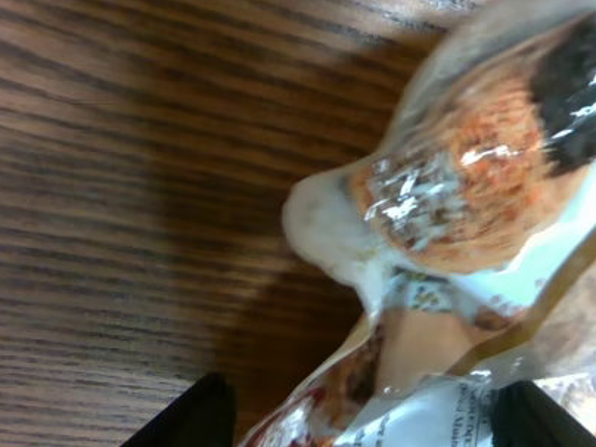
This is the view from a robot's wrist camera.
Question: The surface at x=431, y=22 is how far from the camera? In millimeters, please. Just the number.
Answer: 82

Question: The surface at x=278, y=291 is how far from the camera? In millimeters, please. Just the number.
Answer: 98

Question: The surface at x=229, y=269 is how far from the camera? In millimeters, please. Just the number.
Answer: 96

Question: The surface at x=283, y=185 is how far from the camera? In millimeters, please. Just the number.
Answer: 91

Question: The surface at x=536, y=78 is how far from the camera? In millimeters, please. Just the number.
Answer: 77

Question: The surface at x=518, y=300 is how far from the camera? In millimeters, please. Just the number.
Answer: 83

